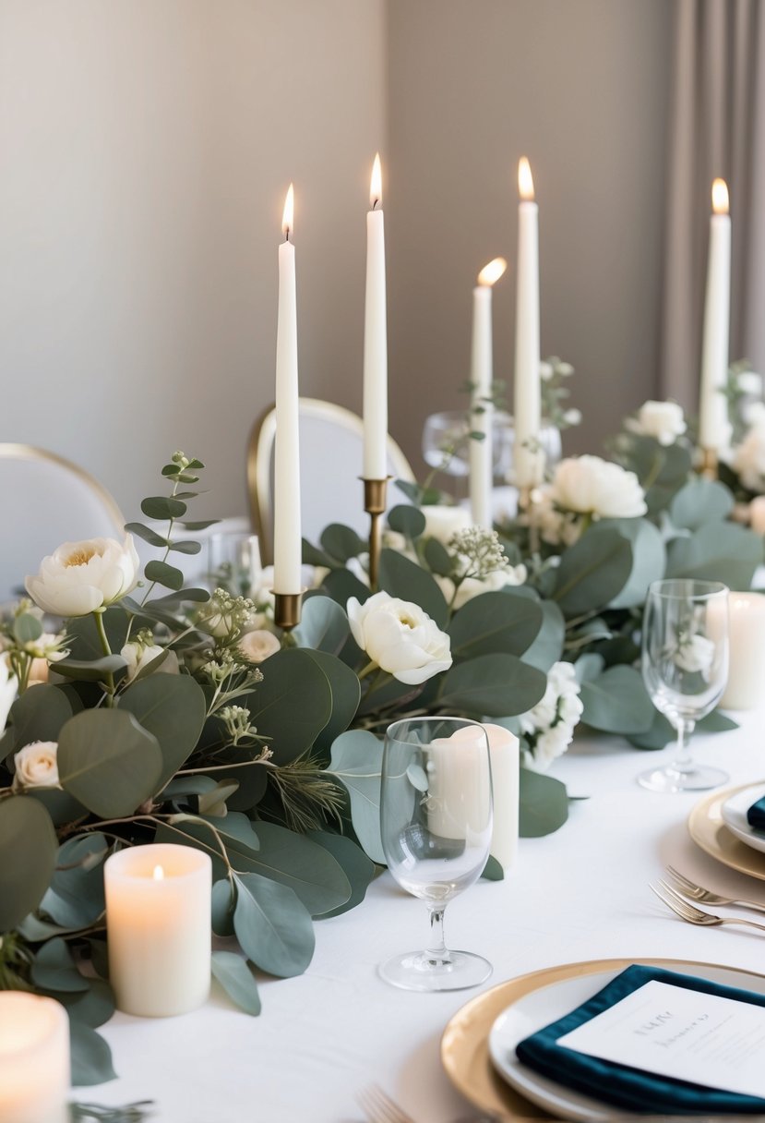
Distance between the white chair back at (318, 471) and the white taper candle at (287, 426) please
A: 2.4 m B: 0.8 m C: 1.4 m
=> C
Along whichever side is longest, how long is the eucalyptus leaf at (362, 785)?
A: 0.1 m B: 0.2 m
=> A
For this photo, is the white chair back at (318, 471) or the small white flower cluster at (552, 718) closer to the camera?
A: the white chair back B: the small white flower cluster
=> B
Which sits in front relative to the camera, the white taper candle at (287, 426) or the clear wine glass at (436, 837)?
A: the white taper candle B: the clear wine glass
=> B
Let me check the distance from the brass candlestick holder at (375, 523) to the clear wine glass at (436, 837).
A: 0.4 m B: 0.6 m
=> A
